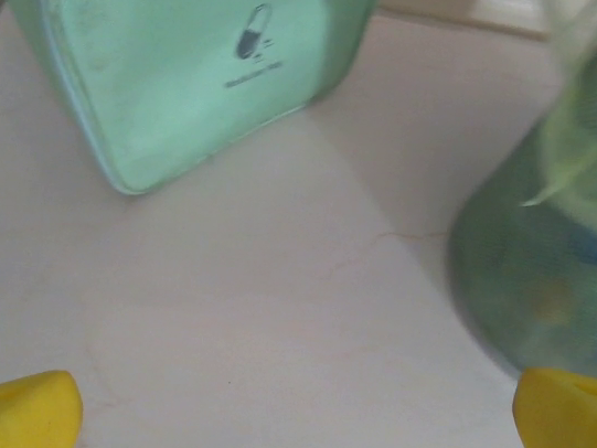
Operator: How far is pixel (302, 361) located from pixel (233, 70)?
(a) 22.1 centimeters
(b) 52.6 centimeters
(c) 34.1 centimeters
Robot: a
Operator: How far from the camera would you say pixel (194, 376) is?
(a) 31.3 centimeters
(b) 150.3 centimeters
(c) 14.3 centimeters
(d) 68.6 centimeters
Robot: a
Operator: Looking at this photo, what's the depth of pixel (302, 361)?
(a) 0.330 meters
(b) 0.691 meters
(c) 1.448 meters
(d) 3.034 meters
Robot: a
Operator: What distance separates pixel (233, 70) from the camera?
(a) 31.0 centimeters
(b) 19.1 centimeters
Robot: a
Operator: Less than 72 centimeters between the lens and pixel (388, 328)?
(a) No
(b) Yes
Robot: b
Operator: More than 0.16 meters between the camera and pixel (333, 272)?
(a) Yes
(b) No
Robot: a
